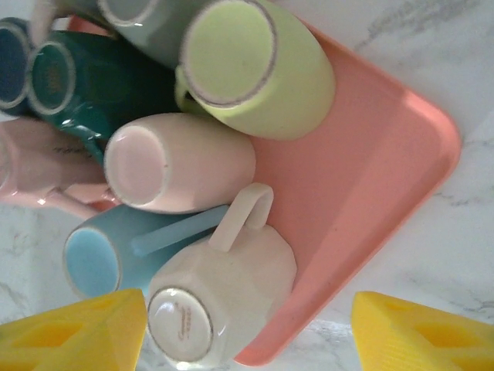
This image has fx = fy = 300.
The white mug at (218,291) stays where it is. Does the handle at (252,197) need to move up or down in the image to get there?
Down.
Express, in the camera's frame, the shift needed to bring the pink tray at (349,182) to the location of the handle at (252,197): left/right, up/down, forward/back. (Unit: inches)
Left 3.0 inches, down 0.4 inches, back 0.8 inches.
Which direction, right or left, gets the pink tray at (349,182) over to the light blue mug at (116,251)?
Left.
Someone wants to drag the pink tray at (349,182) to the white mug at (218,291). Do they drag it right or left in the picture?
Left.
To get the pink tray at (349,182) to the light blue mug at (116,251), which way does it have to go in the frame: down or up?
Down.
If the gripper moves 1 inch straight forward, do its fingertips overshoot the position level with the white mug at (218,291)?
No.
